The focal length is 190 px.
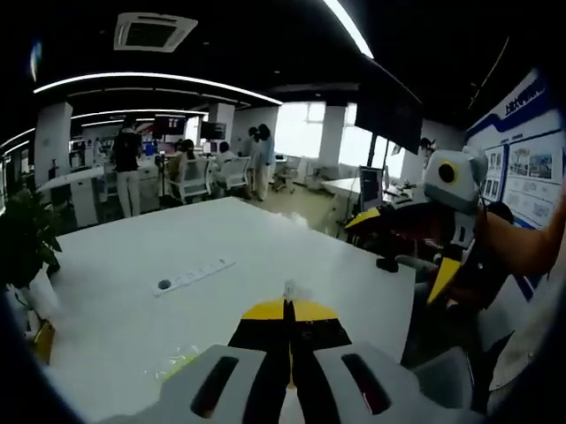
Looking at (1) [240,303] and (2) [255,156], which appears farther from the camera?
(2) [255,156]

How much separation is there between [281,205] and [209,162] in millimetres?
1788

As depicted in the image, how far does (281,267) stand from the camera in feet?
1.99

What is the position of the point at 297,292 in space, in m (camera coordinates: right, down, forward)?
(0.031, 0.227, 0.495)

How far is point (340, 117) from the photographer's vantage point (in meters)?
4.63

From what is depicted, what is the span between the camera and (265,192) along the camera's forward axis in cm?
395.1

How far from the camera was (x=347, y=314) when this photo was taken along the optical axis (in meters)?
0.42

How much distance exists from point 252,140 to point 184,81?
2.78 m

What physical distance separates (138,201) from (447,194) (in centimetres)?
306.7

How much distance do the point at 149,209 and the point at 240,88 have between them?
3.60 meters

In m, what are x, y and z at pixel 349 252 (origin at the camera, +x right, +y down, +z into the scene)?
(0.268, 0.169, 0.752)

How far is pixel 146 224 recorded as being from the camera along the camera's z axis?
0.71 m

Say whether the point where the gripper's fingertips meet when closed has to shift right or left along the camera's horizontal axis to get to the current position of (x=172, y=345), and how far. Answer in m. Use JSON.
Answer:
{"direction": "left", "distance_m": 0.235}

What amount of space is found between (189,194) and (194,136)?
4684mm

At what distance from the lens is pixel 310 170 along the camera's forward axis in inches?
203.39

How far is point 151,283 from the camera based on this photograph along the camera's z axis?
1.328ft

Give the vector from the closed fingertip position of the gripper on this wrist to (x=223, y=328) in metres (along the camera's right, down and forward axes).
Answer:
(-0.139, 0.209, 0.220)

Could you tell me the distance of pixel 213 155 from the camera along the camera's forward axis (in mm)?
3462

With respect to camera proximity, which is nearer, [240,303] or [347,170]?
[240,303]

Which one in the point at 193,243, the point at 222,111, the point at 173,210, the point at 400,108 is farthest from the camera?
the point at 222,111

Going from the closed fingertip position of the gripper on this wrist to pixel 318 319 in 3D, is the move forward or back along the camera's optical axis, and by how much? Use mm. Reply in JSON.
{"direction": "back", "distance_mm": 47}

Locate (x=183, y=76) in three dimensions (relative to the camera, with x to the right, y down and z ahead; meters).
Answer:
(-2.199, -2.900, 2.752)

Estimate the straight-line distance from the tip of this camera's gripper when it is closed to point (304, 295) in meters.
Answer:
0.41

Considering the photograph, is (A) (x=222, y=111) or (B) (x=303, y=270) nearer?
(B) (x=303, y=270)

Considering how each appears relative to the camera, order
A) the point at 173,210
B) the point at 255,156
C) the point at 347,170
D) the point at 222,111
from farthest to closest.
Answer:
the point at 222,111 > the point at 347,170 > the point at 255,156 > the point at 173,210

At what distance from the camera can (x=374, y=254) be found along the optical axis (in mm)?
740

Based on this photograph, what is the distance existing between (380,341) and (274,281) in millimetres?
350
